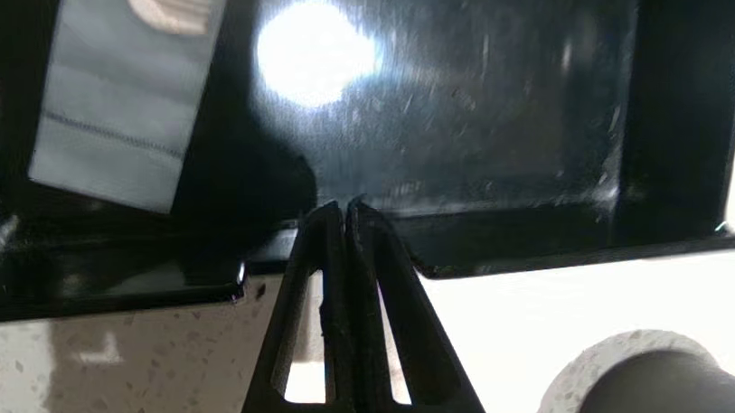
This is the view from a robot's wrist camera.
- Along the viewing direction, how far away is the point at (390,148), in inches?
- That's 6.8 in.
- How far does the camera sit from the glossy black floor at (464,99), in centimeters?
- 17.5 cm, roughly.
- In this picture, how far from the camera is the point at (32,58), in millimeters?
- 145 mm from the camera.
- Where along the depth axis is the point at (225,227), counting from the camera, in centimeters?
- Around 16.8 cm.
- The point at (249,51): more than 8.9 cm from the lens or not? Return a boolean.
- true
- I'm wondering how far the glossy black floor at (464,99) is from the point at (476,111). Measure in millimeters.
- Around 5 mm.
